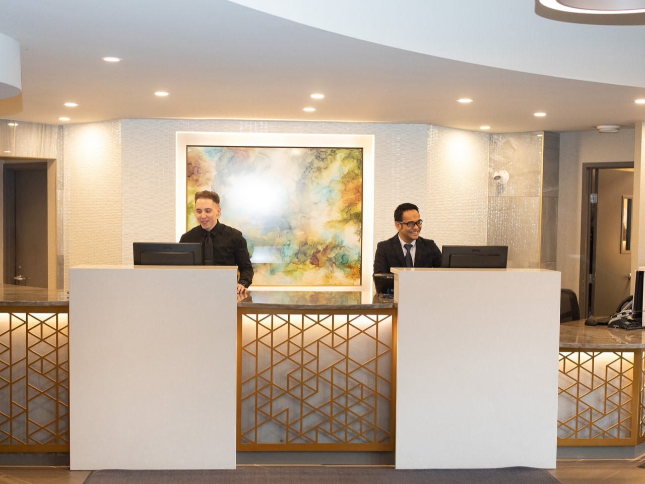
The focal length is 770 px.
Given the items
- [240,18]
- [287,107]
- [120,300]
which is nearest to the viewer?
[240,18]

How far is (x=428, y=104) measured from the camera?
6.34 m

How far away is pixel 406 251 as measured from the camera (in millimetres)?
6039

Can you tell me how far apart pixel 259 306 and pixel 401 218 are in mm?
1785

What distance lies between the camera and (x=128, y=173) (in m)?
7.45

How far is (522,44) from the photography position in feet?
16.1

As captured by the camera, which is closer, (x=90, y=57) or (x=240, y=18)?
(x=240, y=18)

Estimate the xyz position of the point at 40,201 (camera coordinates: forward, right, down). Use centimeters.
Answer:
(819, -303, -43)

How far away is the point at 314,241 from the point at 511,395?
11.4 ft

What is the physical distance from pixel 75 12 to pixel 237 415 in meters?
2.47

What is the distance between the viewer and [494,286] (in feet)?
15.2

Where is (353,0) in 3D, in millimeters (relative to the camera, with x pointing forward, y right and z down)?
(4100, 165, -1291)

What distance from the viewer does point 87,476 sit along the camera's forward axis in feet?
14.6

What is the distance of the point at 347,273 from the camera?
25.8ft

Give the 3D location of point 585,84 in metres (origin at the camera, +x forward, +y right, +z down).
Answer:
(5.27, 1.80, -1.08)

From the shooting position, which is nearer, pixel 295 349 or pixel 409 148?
pixel 295 349

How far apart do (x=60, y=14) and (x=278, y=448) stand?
278 cm

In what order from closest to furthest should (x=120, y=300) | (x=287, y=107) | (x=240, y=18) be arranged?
(x=240, y=18)
(x=120, y=300)
(x=287, y=107)

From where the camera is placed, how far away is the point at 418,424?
15.2 ft

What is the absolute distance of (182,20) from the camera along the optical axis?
3.77 m

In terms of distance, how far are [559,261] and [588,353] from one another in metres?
3.45

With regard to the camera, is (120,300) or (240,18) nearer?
(240,18)

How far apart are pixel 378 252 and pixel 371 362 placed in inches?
56.6
